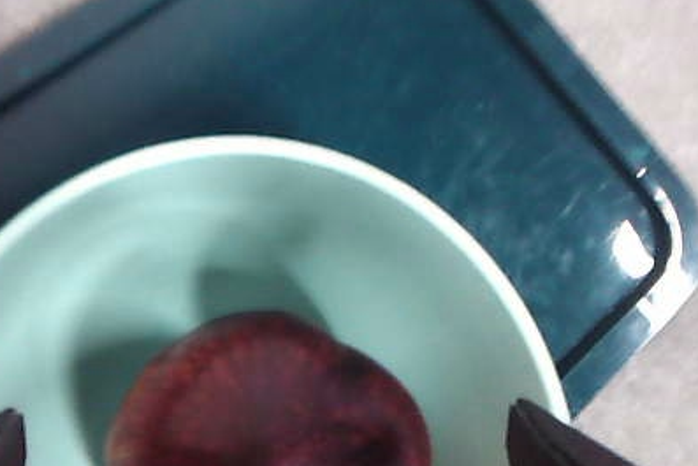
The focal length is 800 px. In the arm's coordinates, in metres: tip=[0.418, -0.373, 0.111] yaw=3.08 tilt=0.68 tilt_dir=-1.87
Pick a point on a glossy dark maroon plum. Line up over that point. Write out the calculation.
Glossy dark maroon plum: at (269, 452)
Where the gripper would land: (256, 434)
Error right in the image ≈ 0.002 m
Error up in the image ≈ -0.003 m
Image right, in the arm's axes = (cos(yaw), sin(yaw)) = (cos(3.08), sin(3.08)) = (-0.998, 0.062)
Image up, in the arm's axes = (-sin(yaw), cos(yaw)) = (-0.062, -0.998)
Move = error right × image right + error up × image up = 0.002 × (-0.998, 0.062) + (-0.003) × (-0.062, -0.998) = (-0.002, 0.003) m
Goal = tip + move = (0.418, -0.373) + (-0.002, 0.003) = (0.416, -0.370) m
Distance to move = √((-0.002)² + 0.003²) = 0.004 m
Lined up before the move (within 0.02 m)? 0.004 < 0.02, so yes
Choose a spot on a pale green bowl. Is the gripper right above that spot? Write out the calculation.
Pale green bowl: at (169, 238)
Where the gripper would land: (256, 434)
Error right in the image ≈ -0.014 m
Error up in the image ≈ 0.046 m
Image right, in the arm's axes = (cos(yaw), sin(yaw)) = (cos(3.08), sin(3.08)) = (-0.998, 0.062)
Image up, in the arm's axes = (-sin(yaw), cos(yaw)) = (-0.062, -0.998)
Move = error right × image right + error up × image up = -0.014 × (-0.998, 0.062) + 0.046 × (-0.062, -0.998) = (0.011, -0.047) m
Goal = tip + move = (0.418, -0.373) + (0.011, -0.047) = (0.429, -0.420) m
Distance to move = √(0.011² + (-0.047)²) = 0.048 m
Lined up (within 0.02 m)? 0.048 ≥ 0.02, so no
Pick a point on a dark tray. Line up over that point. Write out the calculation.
Dark tray: at (340, 14)
Where the gripper would land: (256, 434)
Error right in the image ≈ 0.033 m
Error up in the image ≈ 0.119 m
Image right, in the arm's axes = (cos(yaw), sin(yaw)) = (cos(3.08), sin(3.08)) = (-0.998, 0.062)
Image up, in the arm's axes = (-sin(yaw), cos(yaw)) = (-0.062, -0.998)
Move = error right × image right + error up × image up = 0.033 × (-0.998, 0.062) + 0.119 × (-0.062, -0.998) = (-0.040, -0.117) m
Goal = tip + move = (0.418, -0.373) + (-0.040, -0.117) = (0.378, -0.490) m
Distance to move = √((-0.040)² + (-0.117)²) = 0.124 m
Lined up before the move (within 0.02 m)? 0.124 ≥ 0.02, so no
